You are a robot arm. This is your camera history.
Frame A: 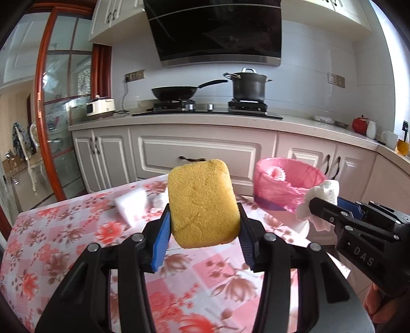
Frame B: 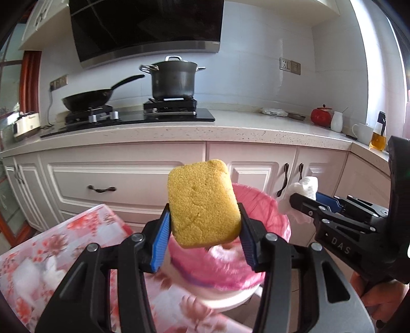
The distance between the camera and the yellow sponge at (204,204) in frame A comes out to 4.2 in.
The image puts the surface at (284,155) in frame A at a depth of 23.8 in.
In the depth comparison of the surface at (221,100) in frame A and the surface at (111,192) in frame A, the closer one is the surface at (111,192) in frame A.
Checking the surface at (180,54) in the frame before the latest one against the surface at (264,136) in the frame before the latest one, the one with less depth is the surface at (264,136) in the frame before the latest one.
